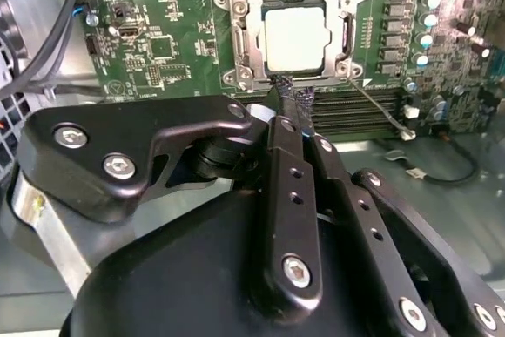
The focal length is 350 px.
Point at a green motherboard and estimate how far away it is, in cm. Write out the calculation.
Position in the image: (199, 8)
Edge pixels: (84, 29), (487, 29)
Size in the image = 487 − 84 = 403 px
True size ≈ 27.9 cm
Distance from the camera = focal length × true size / size in the image = 350 × 27.9 / 403 = 24.2 cm
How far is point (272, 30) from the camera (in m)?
0.229
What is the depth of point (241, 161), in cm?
11.2
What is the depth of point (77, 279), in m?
0.064
